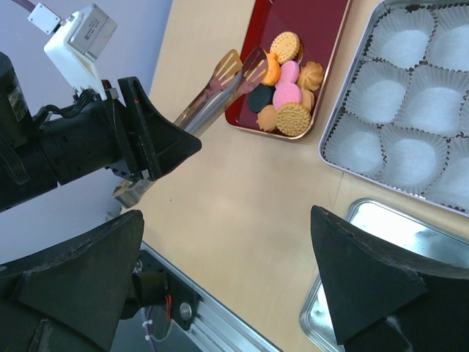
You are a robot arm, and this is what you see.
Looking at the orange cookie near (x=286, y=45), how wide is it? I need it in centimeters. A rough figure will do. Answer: 4cm.
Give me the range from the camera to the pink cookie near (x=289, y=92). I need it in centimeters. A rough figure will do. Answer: 39cm.
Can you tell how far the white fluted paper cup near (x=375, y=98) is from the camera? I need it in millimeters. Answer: 334mm.
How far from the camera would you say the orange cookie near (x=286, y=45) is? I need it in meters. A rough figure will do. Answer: 0.42m.
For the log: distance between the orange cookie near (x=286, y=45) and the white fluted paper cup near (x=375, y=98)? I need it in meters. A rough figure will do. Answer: 0.16m.
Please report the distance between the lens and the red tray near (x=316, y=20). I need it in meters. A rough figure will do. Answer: 0.41m.
